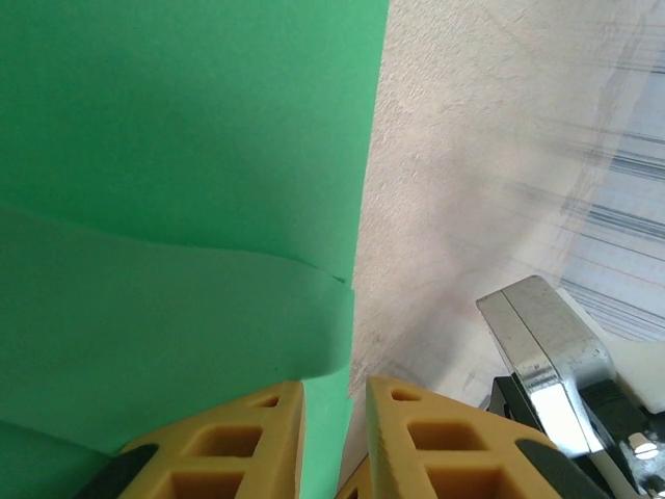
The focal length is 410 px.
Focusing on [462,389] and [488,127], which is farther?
[462,389]

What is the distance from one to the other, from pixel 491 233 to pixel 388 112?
12.2 centimetres

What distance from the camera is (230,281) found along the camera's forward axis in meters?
0.066

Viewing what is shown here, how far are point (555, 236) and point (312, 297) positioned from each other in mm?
337

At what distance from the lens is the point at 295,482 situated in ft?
0.262

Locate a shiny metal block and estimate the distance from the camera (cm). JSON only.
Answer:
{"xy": [540, 343], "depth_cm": 11.5}

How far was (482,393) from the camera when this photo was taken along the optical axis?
36.9 centimetres

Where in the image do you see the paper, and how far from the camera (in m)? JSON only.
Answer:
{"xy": [177, 156], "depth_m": 0.053}

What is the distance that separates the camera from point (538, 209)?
0.830 feet

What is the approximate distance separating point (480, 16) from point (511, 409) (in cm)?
14.6

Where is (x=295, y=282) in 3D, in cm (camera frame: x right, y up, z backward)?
(-0.6, -0.7, -7.9)

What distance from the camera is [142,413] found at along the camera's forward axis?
6.3cm

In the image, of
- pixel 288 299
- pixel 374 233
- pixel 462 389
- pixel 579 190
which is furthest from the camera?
pixel 579 190

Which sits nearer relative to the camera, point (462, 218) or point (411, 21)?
point (411, 21)

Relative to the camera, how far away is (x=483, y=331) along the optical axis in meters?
0.264

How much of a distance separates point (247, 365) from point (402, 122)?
6.3 cm

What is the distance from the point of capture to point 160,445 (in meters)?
0.064

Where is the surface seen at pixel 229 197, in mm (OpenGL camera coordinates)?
(-15, 8, -62)

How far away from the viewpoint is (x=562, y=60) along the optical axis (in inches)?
6.79
